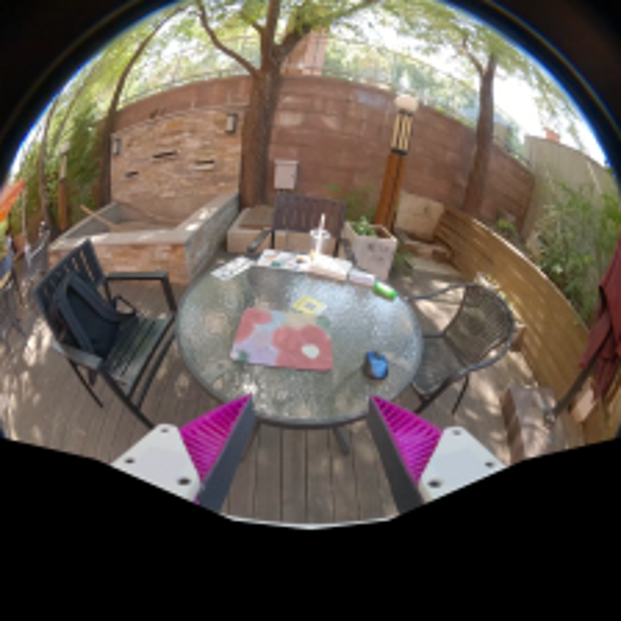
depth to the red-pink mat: 642 millimetres
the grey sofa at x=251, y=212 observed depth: grey sofa not visible
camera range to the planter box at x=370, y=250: 2124 millimetres
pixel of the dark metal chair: x=142, y=350
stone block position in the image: x=167, y=237
